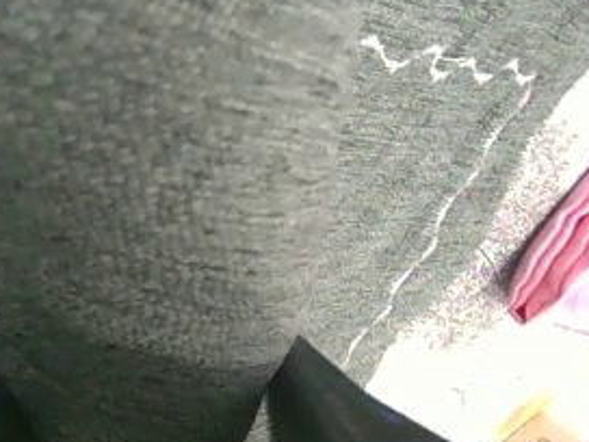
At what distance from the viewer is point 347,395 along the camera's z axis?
0.11 m

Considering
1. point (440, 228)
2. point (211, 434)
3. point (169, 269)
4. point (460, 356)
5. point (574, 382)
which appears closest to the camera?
point (169, 269)

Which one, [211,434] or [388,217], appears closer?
[211,434]

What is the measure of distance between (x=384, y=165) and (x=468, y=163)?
3.5cm

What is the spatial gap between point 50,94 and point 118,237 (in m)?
0.02

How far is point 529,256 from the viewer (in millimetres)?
296

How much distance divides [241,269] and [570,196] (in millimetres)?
220

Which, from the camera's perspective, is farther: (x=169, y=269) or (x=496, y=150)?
(x=496, y=150)

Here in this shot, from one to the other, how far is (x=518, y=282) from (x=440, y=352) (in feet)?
0.13

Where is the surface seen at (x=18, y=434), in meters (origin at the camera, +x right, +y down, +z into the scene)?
(-0.039, 0.031, 0.117)

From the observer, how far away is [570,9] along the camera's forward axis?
19.4 centimetres

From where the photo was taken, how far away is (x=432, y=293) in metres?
0.25

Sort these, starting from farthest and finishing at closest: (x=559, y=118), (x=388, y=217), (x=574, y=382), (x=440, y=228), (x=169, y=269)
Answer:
(x=574, y=382) > (x=559, y=118) > (x=440, y=228) > (x=388, y=217) > (x=169, y=269)

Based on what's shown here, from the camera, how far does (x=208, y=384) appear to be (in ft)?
0.37

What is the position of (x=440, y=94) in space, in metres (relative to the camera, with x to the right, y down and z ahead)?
(0.029, -0.026, 0.181)

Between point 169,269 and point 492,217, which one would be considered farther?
point 492,217

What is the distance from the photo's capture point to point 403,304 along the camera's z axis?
0.24 meters

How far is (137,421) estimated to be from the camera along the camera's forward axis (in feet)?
0.37

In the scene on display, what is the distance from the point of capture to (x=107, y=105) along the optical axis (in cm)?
7.4

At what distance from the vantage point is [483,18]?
0.568ft

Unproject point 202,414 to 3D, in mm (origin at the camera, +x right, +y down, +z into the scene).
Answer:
(-13, 27, 118)

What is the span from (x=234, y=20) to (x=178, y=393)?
0.06 metres
